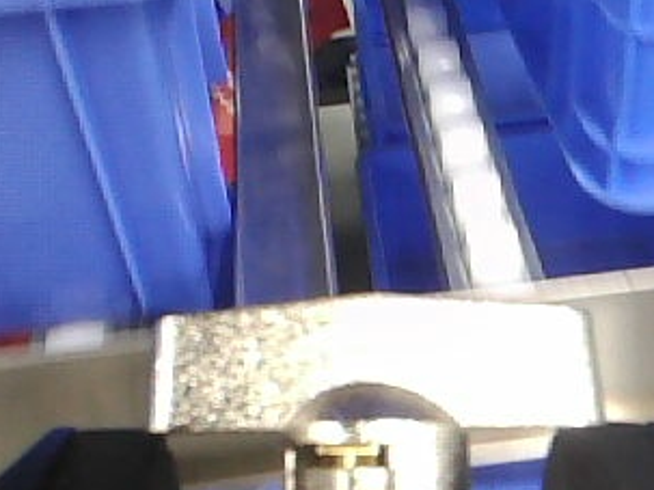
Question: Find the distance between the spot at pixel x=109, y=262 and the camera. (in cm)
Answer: 40 cm.

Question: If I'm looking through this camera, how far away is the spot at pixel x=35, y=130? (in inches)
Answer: That's 14 in.

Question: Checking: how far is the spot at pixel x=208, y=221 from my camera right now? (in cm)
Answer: Around 41 cm.

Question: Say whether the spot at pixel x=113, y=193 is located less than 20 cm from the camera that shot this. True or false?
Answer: false

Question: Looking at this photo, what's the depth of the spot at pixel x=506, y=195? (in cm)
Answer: 47 cm or so.

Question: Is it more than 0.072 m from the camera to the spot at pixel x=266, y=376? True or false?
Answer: true

